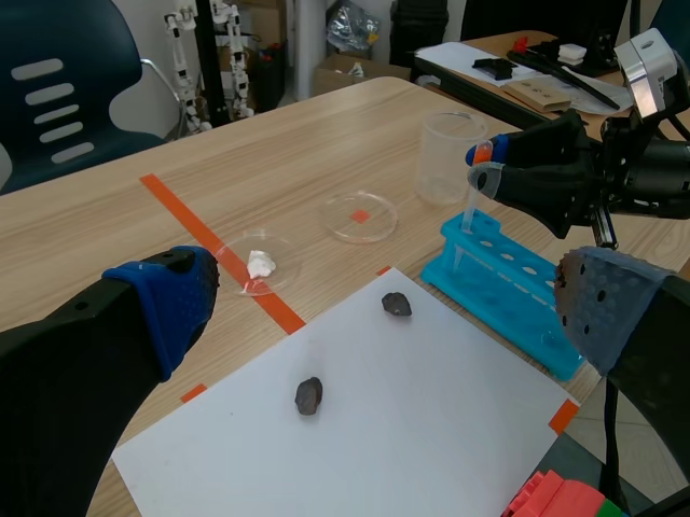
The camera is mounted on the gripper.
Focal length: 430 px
Need depth of the surface at (x=205, y=237) from the camera. (in mm) Just the number. Answer: 465
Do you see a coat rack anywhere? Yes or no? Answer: no
